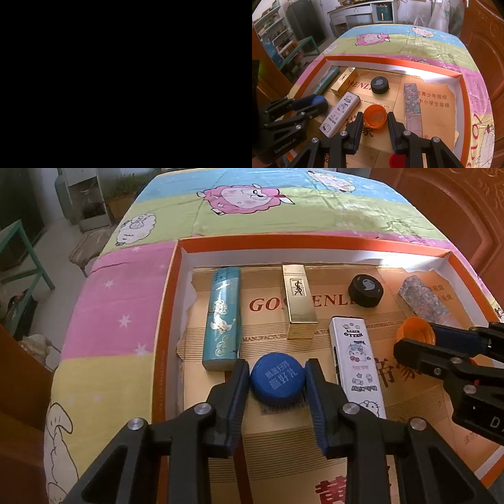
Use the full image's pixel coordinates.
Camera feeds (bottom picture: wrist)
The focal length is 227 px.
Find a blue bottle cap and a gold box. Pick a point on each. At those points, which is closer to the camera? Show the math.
Blue bottle cap: at (277, 382), depth ≈ 11.2 cm
Gold box: at (299, 300), depth ≈ 14.9 cm
Comparison: 11.2 < 14.9
Answer: blue bottle cap
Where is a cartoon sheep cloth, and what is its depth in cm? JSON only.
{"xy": [244, 196], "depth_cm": 29.2}
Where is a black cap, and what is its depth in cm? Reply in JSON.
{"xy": [365, 291], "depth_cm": 17.4}
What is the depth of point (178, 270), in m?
0.156
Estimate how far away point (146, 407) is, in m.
0.110
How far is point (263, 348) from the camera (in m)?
0.141
